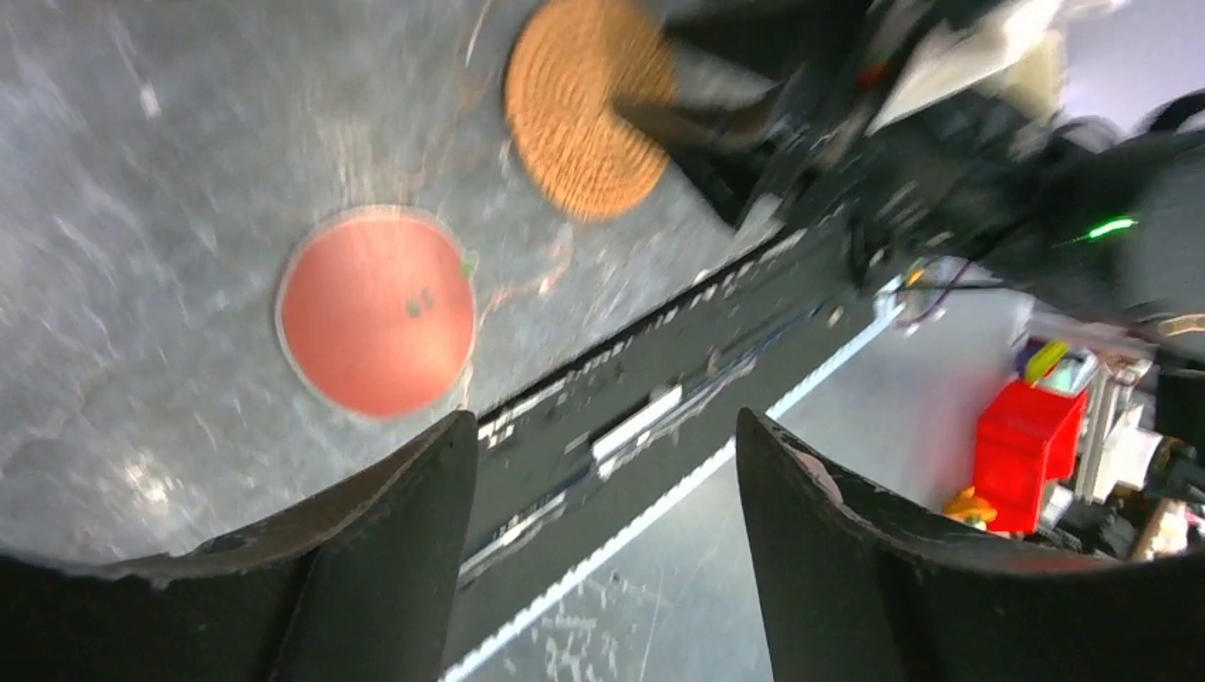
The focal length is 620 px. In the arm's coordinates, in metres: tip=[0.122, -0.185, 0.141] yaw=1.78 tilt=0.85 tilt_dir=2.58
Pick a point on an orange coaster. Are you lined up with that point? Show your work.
Orange coaster: pixel (374, 304)
Where the gripper would land, going straight down: (399, 308)
Gap right in the image ≈ -0.010 m
Gap up in the image ≈ 0.003 m
Image right, in the arm's axes = (cos(yaw), sin(yaw)) = (cos(1.78), sin(1.78)) = (-0.208, 0.978)
Image up, in the arm's axes = (-sin(yaw), cos(yaw)) = (-0.978, -0.208)
Move = gap right * image right + gap up * image up = -0.010 * (-0.208, 0.978) + 0.003 * (-0.978, -0.208) = (-0.001, -0.010) m
New position = tip + move = (0.122, -0.185) + (-0.001, -0.010) = (0.121, -0.195) m
Length of the move = sqrt((-0.001)^2 + (-0.010)^2) = 0.010 m
Lined up (within 0.02 m)? 0.010 < 0.02, so yes
